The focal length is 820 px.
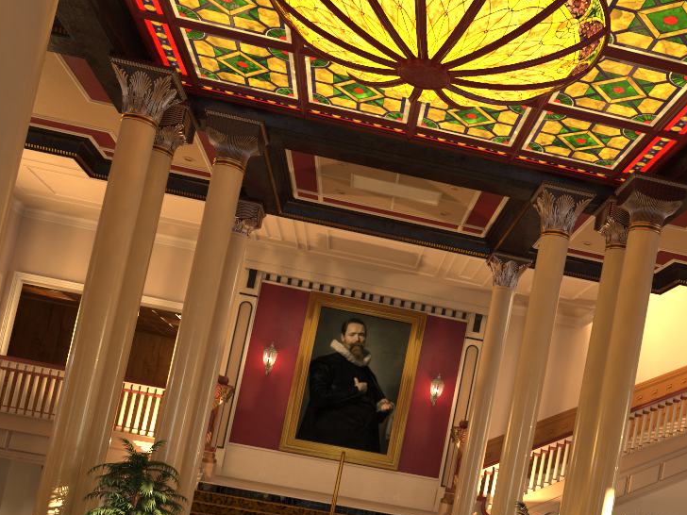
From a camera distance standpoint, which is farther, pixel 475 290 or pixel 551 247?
pixel 475 290

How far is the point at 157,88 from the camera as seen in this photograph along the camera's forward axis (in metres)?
9.25

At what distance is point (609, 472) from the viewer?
27.3 ft

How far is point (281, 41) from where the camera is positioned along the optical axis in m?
8.76

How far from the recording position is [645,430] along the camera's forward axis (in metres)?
17.4

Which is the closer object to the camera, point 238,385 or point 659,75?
point 659,75

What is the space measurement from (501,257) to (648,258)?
4.11 m

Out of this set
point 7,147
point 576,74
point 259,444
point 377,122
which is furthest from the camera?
point 259,444

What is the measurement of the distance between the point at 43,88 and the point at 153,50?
2597 millimetres

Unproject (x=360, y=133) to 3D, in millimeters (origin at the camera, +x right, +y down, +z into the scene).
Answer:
(192, -1445, 10320)

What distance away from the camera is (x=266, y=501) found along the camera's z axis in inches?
519

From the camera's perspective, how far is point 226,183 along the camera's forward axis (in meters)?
9.94

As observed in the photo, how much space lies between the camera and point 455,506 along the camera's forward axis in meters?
12.2

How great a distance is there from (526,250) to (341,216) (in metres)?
3.04

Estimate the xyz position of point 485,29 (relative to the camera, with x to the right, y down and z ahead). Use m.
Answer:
(1.10, -1.75, 6.77)

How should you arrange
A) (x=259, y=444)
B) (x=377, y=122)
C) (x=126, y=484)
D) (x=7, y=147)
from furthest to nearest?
(x=259, y=444) > (x=377, y=122) > (x=126, y=484) > (x=7, y=147)

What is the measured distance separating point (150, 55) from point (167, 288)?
29.7ft

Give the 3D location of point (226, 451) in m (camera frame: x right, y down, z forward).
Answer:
(-2.41, 4.02, 17.09)

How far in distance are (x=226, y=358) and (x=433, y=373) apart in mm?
4439

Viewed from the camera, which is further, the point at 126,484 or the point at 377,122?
the point at 377,122

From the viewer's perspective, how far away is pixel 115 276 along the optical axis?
29.2ft

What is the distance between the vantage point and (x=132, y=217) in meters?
9.08

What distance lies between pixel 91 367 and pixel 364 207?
578cm
